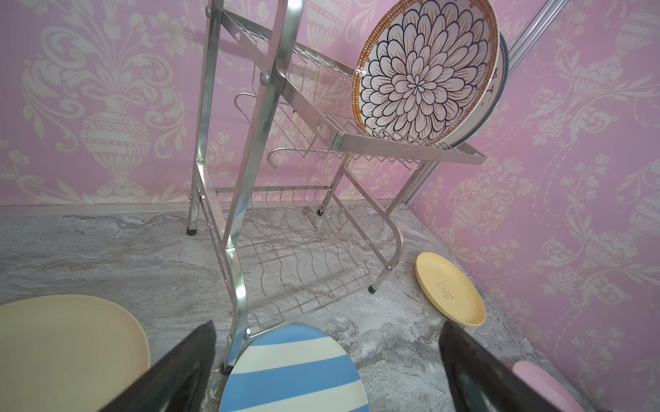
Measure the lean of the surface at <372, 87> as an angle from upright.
17 deg.
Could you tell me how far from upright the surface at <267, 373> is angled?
88 deg.
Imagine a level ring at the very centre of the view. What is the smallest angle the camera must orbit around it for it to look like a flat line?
33 deg.
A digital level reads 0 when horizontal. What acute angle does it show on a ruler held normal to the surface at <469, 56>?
14 deg.
